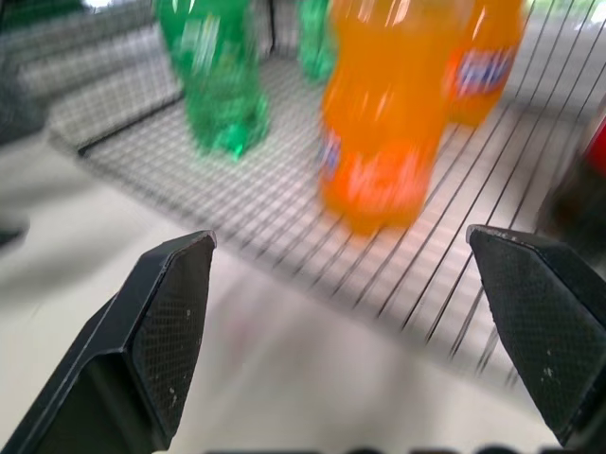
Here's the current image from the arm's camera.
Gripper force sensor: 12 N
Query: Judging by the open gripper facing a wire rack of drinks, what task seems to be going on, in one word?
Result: Restocking
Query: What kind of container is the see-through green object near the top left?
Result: Bottle
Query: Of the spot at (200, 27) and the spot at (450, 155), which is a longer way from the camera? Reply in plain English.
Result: Checking the spot at (200, 27) against the spot at (450, 155), the farther from the camera turns out to be the spot at (450, 155).
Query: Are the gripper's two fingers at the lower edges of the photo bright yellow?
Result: No, they are black.
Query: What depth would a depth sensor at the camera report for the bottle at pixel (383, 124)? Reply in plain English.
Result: The camera is separated from the bottle at pixel (383, 124) by 6.9 inches.
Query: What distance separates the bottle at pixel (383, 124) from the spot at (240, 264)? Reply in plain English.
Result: As the crow flies, the bottle at pixel (383, 124) to the spot at (240, 264) is 4.3 inches.
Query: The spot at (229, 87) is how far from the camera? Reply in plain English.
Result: From the viewpoint of this photo, the spot at (229, 87) is 10.0 inches away.
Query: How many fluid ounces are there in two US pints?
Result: Two US pints equal 32 US fluid ounces.
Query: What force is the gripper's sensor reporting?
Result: 12 N
